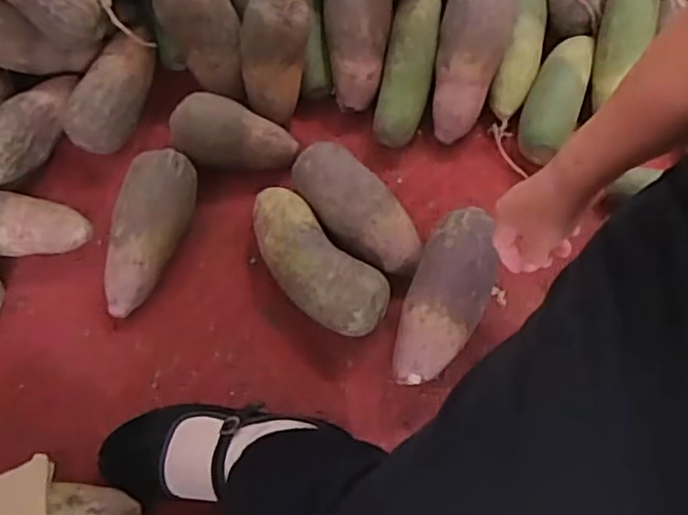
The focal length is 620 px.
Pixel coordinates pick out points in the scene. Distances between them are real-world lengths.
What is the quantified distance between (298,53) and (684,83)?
413 millimetres

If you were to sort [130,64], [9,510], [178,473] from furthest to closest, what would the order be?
[130,64] → [178,473] → [9,510]

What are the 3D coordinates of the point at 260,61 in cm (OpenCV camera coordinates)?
(-9.0, -21.1, 66.8)

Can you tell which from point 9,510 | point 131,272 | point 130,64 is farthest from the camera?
point 130,64

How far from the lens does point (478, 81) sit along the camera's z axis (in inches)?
27.25

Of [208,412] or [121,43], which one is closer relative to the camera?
[208,412]

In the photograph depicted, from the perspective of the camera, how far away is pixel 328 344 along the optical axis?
657 millimetres

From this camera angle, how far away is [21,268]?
68.5 cm

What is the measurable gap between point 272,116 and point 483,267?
0.30m

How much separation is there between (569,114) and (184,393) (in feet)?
1.68

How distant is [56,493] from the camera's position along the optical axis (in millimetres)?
557

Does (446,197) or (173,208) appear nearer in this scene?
(173,208)

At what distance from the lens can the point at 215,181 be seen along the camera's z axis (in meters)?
0.72

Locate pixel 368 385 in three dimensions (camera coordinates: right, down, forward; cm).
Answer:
(2.6, 13.1, 63.7)

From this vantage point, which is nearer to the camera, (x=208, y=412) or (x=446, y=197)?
(x=208, y=412)

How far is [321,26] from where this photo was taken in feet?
2.36

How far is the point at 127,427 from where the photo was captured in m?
0.61

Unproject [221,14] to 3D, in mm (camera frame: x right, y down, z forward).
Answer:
(-136, -268, 687)

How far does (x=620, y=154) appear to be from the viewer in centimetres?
41.9

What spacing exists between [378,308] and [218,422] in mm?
187

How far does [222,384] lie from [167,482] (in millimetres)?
111

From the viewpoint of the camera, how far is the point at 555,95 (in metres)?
0.69

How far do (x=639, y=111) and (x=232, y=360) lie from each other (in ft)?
1.46
